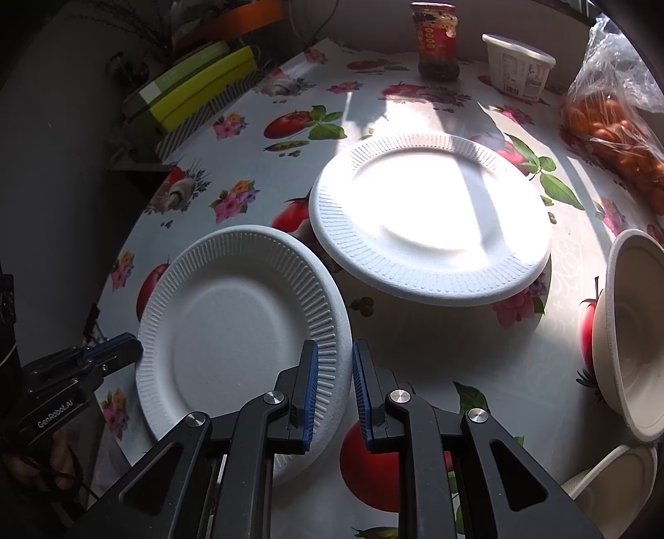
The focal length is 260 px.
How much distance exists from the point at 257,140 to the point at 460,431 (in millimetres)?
343

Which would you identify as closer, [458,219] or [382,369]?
[382,369]

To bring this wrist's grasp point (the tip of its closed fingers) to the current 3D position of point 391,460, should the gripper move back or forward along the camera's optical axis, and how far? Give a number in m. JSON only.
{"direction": "back", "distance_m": 0.020}

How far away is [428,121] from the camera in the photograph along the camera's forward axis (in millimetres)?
221

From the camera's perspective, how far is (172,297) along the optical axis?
17.0 centimetres

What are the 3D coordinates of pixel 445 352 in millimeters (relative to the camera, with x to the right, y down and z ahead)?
(64, 39, 129)

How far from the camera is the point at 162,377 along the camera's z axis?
0.491 ft

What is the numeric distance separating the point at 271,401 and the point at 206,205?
23.7 cm

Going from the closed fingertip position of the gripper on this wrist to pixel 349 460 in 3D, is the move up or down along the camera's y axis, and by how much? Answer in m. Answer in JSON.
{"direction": "down", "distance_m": 0.061}

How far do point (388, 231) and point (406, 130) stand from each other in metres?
0.118

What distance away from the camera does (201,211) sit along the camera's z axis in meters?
0.242

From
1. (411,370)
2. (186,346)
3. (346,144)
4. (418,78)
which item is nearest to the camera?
(411,370)

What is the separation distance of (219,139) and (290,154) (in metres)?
0.151

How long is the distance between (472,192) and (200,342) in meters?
0.230

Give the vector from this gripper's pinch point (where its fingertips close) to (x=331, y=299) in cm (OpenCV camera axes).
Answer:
(-0.1, -2.7, 0.3)

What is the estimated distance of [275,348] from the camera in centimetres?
14.1

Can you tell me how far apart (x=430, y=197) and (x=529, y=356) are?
0.132 m

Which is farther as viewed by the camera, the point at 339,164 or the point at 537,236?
the point at 339,164

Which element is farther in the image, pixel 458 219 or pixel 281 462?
pixel 458 219

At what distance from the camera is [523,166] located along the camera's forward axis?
17.0cm

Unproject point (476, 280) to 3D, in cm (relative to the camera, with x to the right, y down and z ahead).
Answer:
(7.8, -0.1, 12.1)

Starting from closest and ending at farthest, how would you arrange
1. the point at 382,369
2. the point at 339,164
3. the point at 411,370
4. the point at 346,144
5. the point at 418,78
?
the point at 382,369 < the point at 411,370 < the point at 339,164 < the point at 346,144 < the point at 418,78

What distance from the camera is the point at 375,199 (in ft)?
0.607

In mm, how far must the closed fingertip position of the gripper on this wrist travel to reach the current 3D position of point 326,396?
24

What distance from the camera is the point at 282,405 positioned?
0.245ft

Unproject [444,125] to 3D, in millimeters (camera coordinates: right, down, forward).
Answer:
(119, -166, 214)

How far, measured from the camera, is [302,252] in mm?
146
